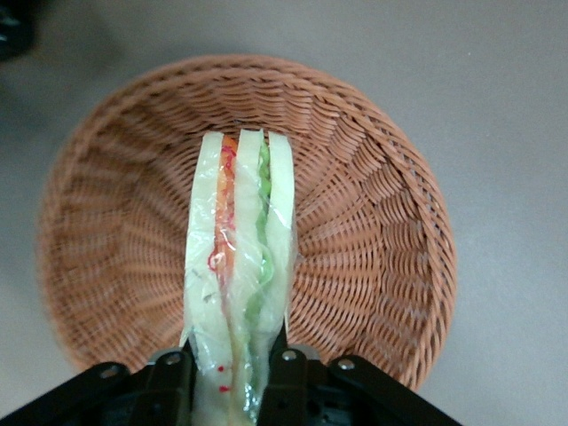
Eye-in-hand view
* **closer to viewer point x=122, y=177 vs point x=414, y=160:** point x=414, y=160
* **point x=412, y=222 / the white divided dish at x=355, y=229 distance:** not in this picture
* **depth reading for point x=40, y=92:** 287 mm
